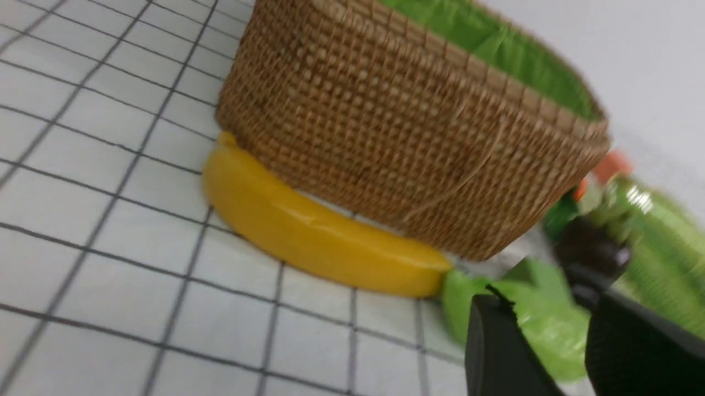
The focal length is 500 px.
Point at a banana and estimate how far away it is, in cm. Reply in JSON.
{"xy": [313, 237], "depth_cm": 27.2}
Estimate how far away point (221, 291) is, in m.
0.263
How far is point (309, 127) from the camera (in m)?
0.301
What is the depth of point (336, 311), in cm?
30.3
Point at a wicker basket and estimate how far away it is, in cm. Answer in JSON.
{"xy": [386, 126], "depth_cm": 29.9}
